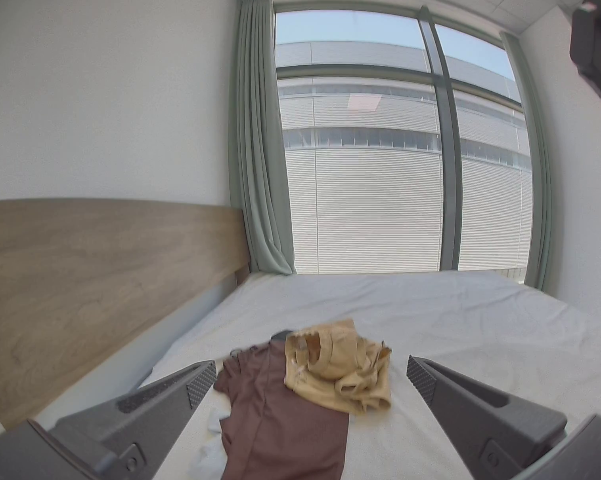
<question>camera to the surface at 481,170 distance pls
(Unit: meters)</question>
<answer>1.323 meters</answer>
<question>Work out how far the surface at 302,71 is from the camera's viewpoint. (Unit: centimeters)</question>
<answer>143.2 centimeters</answer>
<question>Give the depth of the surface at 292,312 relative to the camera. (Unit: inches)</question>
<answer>33.2 inches</answer>
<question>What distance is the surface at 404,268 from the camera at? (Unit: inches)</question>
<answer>61.0 inches</answer>
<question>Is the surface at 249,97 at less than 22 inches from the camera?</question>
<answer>nope</answer>
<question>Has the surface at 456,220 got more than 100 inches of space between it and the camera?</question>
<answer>nope</answer>
